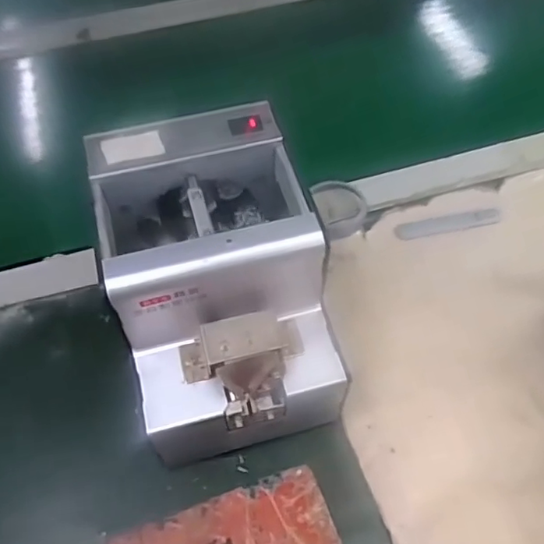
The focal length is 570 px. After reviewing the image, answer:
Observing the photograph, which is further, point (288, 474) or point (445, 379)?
point (445, 379)

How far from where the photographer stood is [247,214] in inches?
16.15

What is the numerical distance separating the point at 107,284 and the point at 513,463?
0.289 m

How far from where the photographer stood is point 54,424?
40.7 centimetres

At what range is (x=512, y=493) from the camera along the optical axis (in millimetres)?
374

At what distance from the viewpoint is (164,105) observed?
63.5 cm

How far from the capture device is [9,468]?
0.392 meters

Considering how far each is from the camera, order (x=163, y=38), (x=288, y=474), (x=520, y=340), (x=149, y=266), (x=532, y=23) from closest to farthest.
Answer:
(x=149, y=266), (x=288, y=474), (x=520, y=340), (x=163, y=38), (x=532, y=23)

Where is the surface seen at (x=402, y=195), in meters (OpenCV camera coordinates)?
(0.118, -0.069, 0.517)

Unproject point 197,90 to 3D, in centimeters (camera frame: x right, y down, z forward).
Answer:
(-8.4, -20.4, 64.5)

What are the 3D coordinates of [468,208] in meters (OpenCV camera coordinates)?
(0.173, -0.056, 0.503)

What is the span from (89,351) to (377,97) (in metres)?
0.446

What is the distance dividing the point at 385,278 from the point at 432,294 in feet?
0.130

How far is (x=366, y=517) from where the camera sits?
14.50 inches

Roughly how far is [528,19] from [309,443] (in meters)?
1.220

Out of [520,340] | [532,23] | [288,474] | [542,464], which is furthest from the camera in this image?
[532,23]

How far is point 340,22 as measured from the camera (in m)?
0.647

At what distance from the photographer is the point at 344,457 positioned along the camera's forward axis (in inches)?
15.31

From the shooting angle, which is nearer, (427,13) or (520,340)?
(520,340)

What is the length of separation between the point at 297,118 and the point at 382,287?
294 mm

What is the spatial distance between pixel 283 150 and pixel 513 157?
0.281m

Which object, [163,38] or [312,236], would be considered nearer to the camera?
[312,236]

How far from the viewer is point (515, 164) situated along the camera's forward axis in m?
0.525
